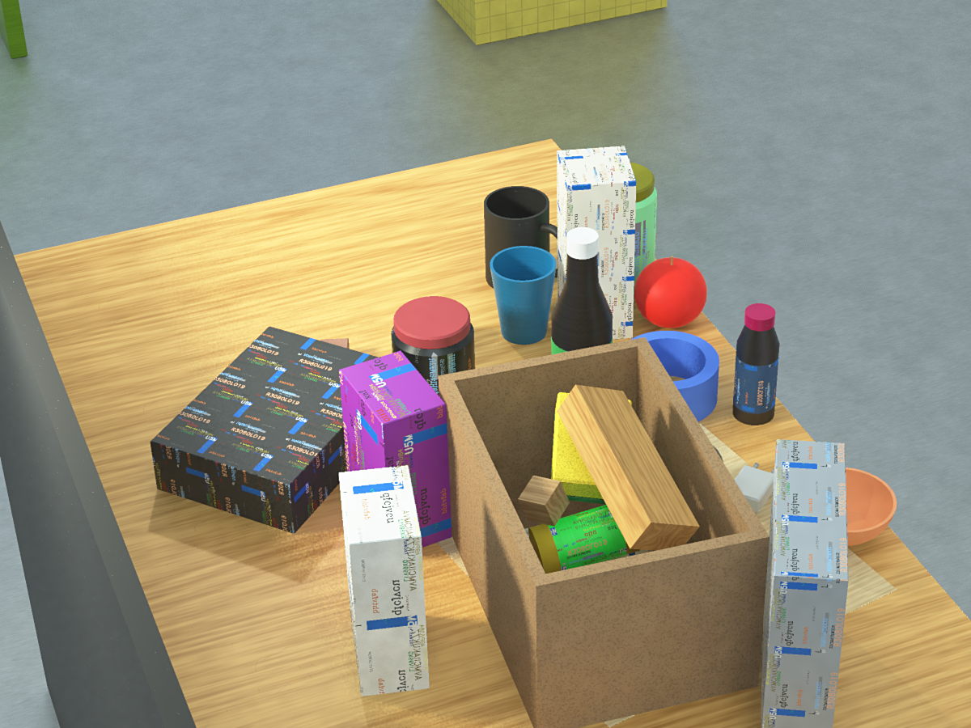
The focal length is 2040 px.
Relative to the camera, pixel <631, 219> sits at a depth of 6.9 ft.
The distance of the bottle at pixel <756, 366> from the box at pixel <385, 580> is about 1.7 ft.
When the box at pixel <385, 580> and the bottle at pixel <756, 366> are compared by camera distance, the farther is the bottle.
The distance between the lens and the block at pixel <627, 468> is 5.7 ft.
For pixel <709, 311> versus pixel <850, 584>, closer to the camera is pixel <850, 584>.
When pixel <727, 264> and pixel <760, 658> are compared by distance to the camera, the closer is pixel <760, 658>.
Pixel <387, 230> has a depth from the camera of 7.8 ft.
